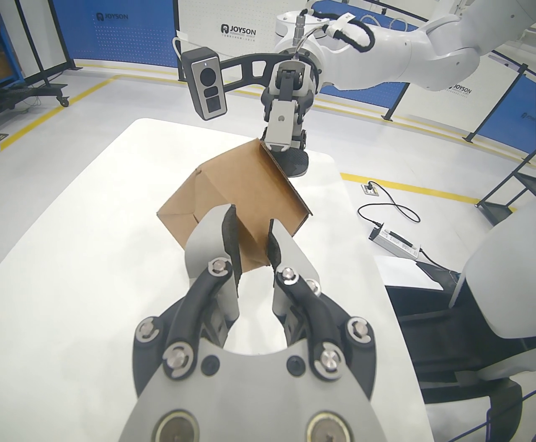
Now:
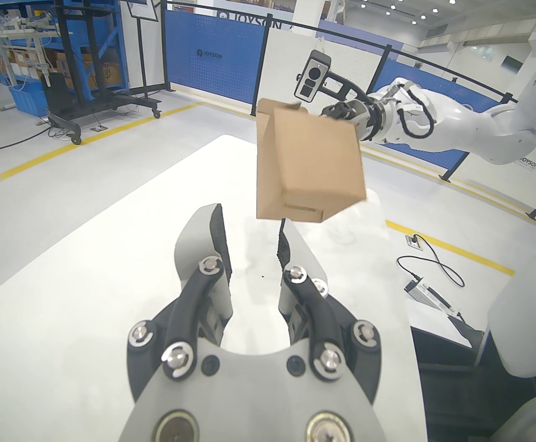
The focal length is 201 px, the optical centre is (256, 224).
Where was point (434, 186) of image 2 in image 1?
[378, 127]
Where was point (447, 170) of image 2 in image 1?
[388, 109]
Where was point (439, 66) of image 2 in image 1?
[366, 0]
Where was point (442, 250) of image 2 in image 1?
[396, 190]
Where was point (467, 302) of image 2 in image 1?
[426, 235]
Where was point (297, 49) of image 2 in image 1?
out of view
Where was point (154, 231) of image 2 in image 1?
[57, 298]
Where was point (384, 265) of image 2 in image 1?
[355, 247]
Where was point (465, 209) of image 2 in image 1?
[409, 145]
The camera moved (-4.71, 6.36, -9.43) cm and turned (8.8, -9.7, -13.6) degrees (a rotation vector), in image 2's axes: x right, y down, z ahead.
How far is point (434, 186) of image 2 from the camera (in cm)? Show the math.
Match in image 1: (378, 127)
Lens distortion: too large to triangulate
Depth ≈ 240.6 cm
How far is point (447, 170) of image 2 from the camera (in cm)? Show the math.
Match in image 1: (388, 109)
Lens distortion: too large to triangulate
Depth ≈ 263.7 cm
